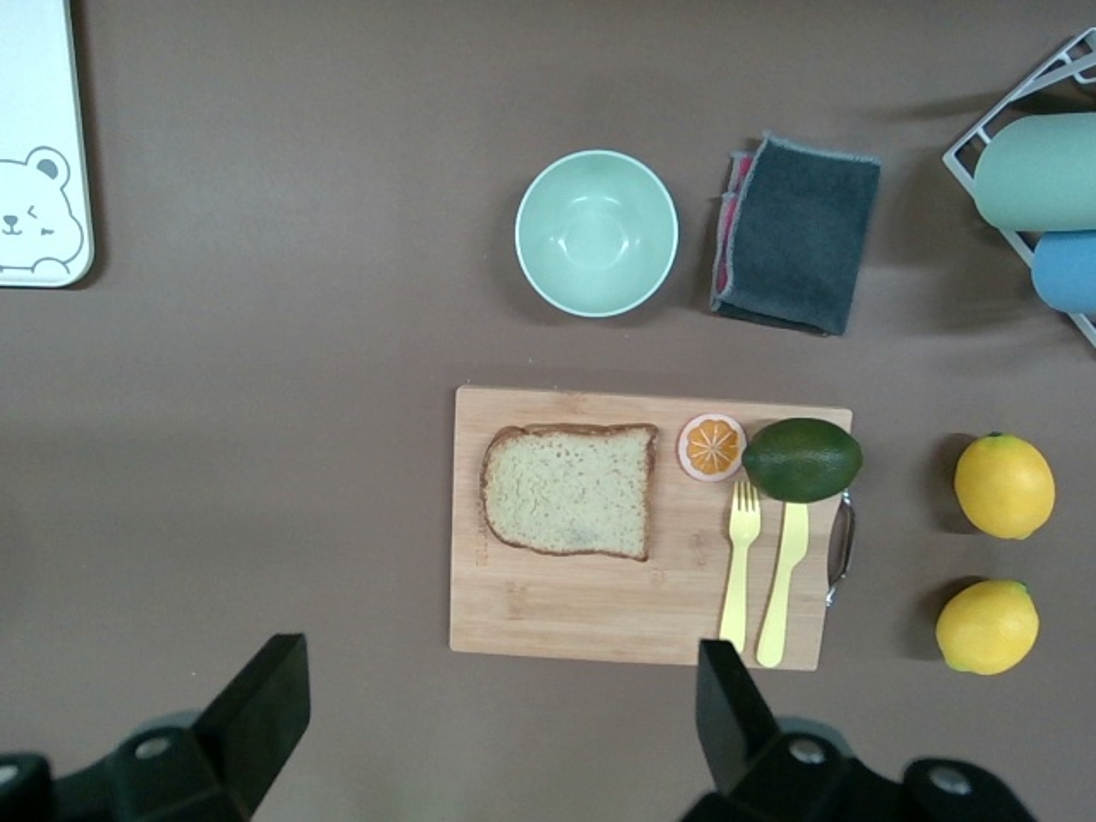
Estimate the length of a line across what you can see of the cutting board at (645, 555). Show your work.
Real span ≈ 23.9 cm
Opposite edges: (639, 662), (654, 397)
Apparent span = √((654 − 639)² + (662 − 397)²) = 265 px
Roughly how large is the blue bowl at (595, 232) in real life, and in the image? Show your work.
Real span ≈ 12.0 cm
Opposite edges: (596, 151), (596, 315)
Apparent span = 315 − 151 = 164 px
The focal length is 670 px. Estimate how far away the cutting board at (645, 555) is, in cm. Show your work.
Distance = focal length × real span / apparent span = 670 × 23.9 / 265 = 60.4 cm
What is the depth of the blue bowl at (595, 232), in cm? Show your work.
Distance = focal length × real span / apparent span = 670 × 12.0 / 164 = 49.0 cm
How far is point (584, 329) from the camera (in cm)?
55.5
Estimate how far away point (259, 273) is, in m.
0.55
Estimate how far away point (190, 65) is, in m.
0.53
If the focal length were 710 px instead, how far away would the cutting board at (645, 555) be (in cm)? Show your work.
Distance = focal length × real span / apparent span = 710 × 23.9 / 265 = 64.0 cm
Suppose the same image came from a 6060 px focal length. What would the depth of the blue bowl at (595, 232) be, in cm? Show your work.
Distance = focal length × real span / apparent span = 6060 × 12.0 / 164 = 443.4 cm
